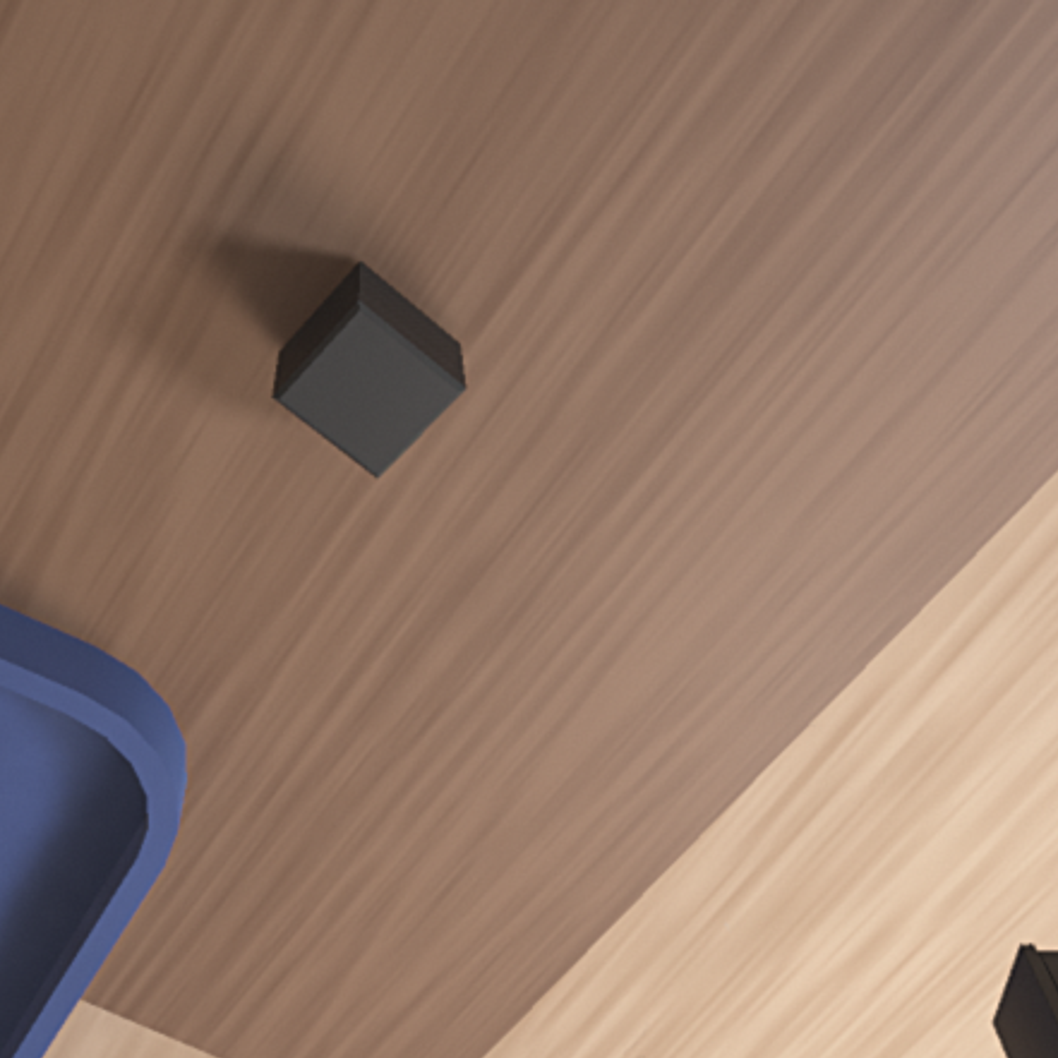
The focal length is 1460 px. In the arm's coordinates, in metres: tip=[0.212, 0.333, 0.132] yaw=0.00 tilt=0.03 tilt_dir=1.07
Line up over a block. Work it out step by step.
Block: pixel (368, 370)
Going straight down, the gripper lands at: (400, 386)
Gap right in the image ≈ -0.006 m
Gap up in the image ≈ 0.003 m
Image right, in the arm's axes = (cos(yaw), sin(yaw)) = (cos(0.00), sin(0.00)) = (1.000, 0.000)
Image up, in the arm's axes = (-sin(yaw), cos(yaw)) = (0.000, 1.000)
Move = gap right × image right + gap up × image up = -0.006 × (1.000, 0.000) + 0.003 × (0.000, 1.000) = (-0.006, 0.003) m
Goal = tip + move = (0.212, 0.333) + (-0.006, 0.003) = (0.206, 0.336) m
Distance to move = √((-0.006)² + 0.003²) = 0.007 m
Lined up before the move (within 0.02 m)? 0.007 < 0.02, so yes
